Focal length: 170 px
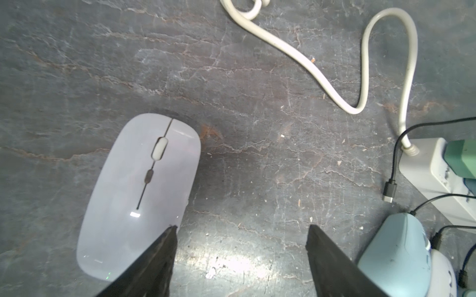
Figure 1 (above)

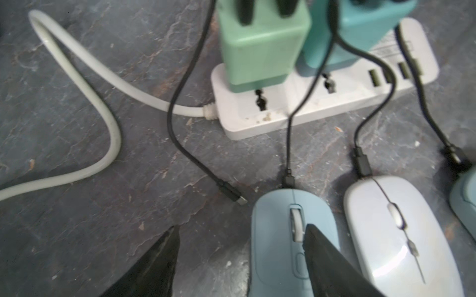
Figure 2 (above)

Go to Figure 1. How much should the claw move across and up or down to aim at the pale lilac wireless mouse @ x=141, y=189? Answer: Left 6.5 centimeters and up 1.4 centimeters.
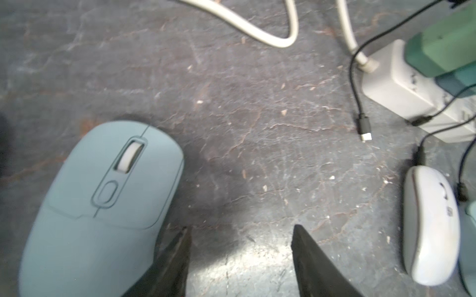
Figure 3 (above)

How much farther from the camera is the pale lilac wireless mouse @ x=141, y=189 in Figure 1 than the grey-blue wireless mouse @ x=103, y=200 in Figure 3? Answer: 2.5 centimeters.
